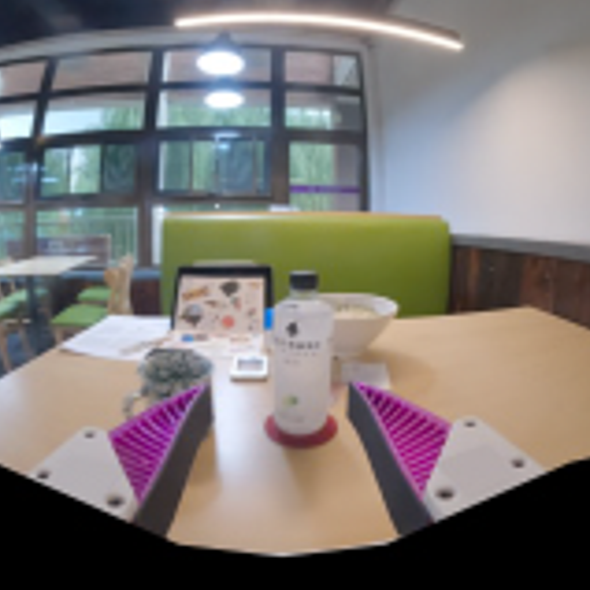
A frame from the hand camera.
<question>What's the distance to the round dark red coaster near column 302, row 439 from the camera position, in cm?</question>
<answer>Estimated at 35.4 centimetres.</answer>
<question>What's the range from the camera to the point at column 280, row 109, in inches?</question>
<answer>It's about 115.6 inches away.</answer>
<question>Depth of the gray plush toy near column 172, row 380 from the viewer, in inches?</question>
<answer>Approximately 13.0 inches.</answer>
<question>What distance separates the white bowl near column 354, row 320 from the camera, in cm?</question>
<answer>That's 53.6 centimetres.</answer>
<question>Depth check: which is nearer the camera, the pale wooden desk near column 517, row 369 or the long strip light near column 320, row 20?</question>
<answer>The pale wooden desk is closer to the camera.</answer>
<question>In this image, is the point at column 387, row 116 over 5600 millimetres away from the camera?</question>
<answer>no</answer>
